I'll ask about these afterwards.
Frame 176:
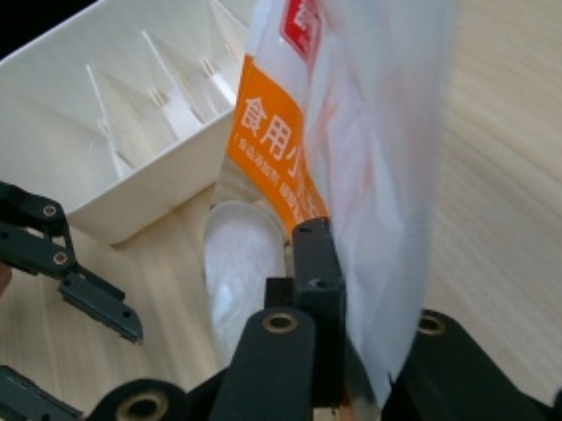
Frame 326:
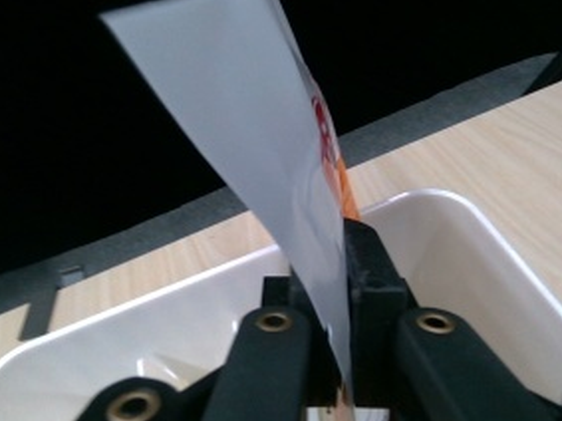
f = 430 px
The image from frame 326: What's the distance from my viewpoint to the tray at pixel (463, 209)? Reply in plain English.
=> About 19 centimetres from the camera.
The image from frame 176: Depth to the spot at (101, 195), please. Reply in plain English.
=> Looks like 25 centimetres.
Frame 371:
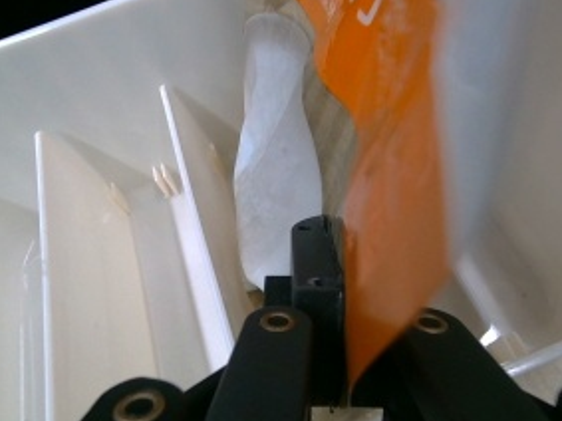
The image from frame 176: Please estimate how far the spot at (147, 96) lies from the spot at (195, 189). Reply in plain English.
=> Roughly 13 centimetres.
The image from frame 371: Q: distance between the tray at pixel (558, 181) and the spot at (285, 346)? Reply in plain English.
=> Roughly 12 centimetres in a straight line.
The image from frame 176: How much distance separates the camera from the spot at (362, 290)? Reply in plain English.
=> It's 8 centimetres away.
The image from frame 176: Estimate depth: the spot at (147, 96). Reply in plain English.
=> About 37 centimetres.
